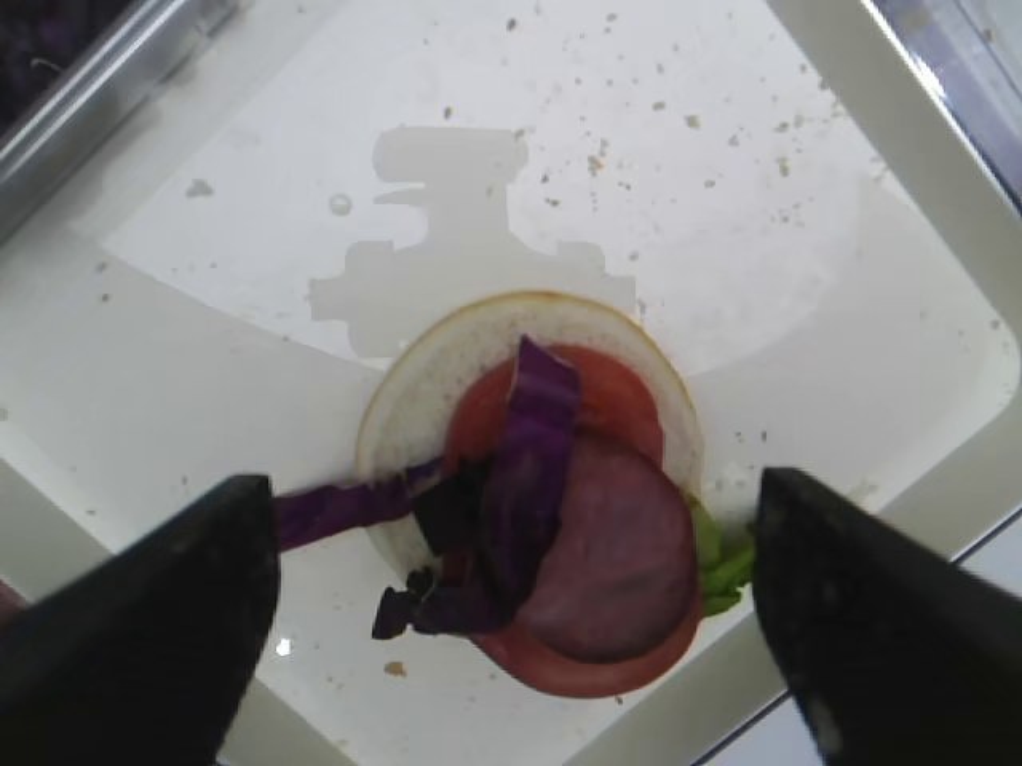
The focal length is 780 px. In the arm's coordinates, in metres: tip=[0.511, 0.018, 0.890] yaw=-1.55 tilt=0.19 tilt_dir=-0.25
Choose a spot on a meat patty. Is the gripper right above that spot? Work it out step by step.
Meat patty: pixel (615, 551)
Where the gripper would land: (500, 408)
Error right in the picture: about 0.027 m
Error up in the picture: about -0.036 m
Picture right, in the arm's axes = (cos(yaw), sin(yaw)) = (cos(-1.55), sin(-1.55)) = (0.021, -1.000)
Picture up, in the arm's axes = (-sin(yaw), cos(yaw)) = (1.000, 0.021)
Move = error right * picture right + error up * picture up = 0.027 * (0.021, -1.000) + (-0.036) * (1.000, 0.021) = (-0.035, -0.028) m
Target = tip + move = (0.511, 0.018) + (-0.035, -0.028) = (0.476, -0.010) m
Distance to move = sqrt((-0.035)^2 + (-0.028)^2) = 0.045 m
Lined up (within 0.02 m)? 0.045 >= 0.02, so no
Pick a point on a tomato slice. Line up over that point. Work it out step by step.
Tomato slice: pixel (617, 396)
Where the gripper would land: (500, 408)
Error right in the picture: about 0.030 m
Error up in the picture: about -0.001 m
Picture right, in the arm's axes = (cos(yaw), sin(yaw)) = (cos(-1.55), sin(-1.55)) = (0.021, -1.000)
Picture up, in the arm's axes = (-sin(yaw), cos(yaw)) = (1.000, 0.021)
Move = error right * picture right + error up * picture up = 0.030 * (0.021, -1.000) + (-0.001) * (1.000, 0.021) = (0.000, -0.030) m
Target = tip + move = (0.511, 0.018) + (0.000, -0.030) = (0.511, -0.012) m
Distance to move = sqrt(0.000^2 + (-0.030)^2) = 0.030 m
Lined up already (within 0.02 m)? 0.030 >= 0.02, so no
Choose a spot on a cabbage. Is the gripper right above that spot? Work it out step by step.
Cabbage: pixel (495, 533)
Where the gripper would land: (500, 408)
Error right in the picture: about -0.003 m
Error up in the picture: about -0.027 m
Picture right, in the arm's axes = (cos(yaw), sin(yaw)) = (cos(-1.55), sin(-1.55)) = (0.021, -1.000)
Picture up, in the arm's axes = (-sin(yaw), cos(yaw)) = (1.000, 0.021)
Move = error right * picture right + error up * picture up = -0.003 * (0.021, -1.000) + (-0.027) * (1.000, 0.021) = (-0.027, 0.002) m
Target = tip + move = (0.511, 0.018) + (-0.027, 0.002) = (0.484, 0.020) m
Distance to move = sqrt((-0.027)^2 + 0.002^2) = 0.027 m
Lined up (within 0.02 m)? 0.027 >= 0.02, so no
